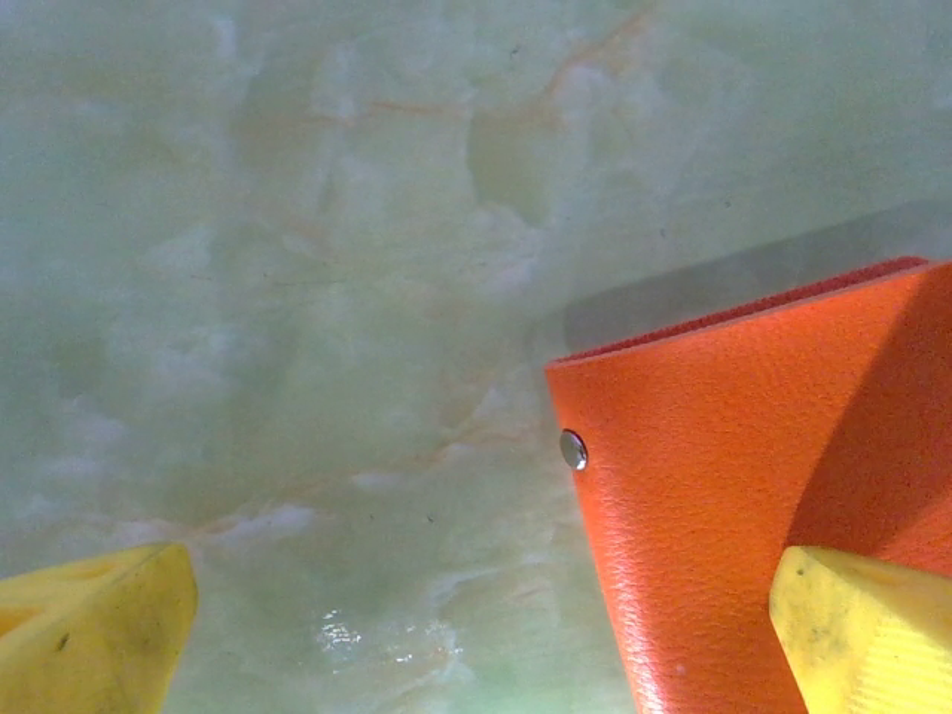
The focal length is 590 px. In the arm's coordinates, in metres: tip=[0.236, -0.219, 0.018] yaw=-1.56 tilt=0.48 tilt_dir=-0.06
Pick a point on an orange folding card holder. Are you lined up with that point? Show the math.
Orange folding card holder: pixel (754, 430)
Spot straight below the gripper: (481, 526)
Offset right in the picture ≈ 0.040 m
Offset up in the picture ≈ 0.019 m
Picture right, in the arm's axes = (cos(yaw), sin(yaw)) = (cos(-1.56), sin(-1.56)) = (0.011, -1.000)
Picture up, in the arm's axes = (-sin(yaw), cos(yaw)) = (1.000, 0.011)
Move = offset right × picture right + offset up × picture up = 0.040 × (0.011, -1.000) + 0.019 × (1.000, 0.011) = (0.019, -0.040) m
Target = tip + move = (0.236, -0.219) + (0.019, -0.040) = (0.255, -0.259) m
Length of the move = √(0.019² + (-0.040)²) = 0.044 m
Lined up (within 0.02 m)? 0.044 ≥ 0.02, so no
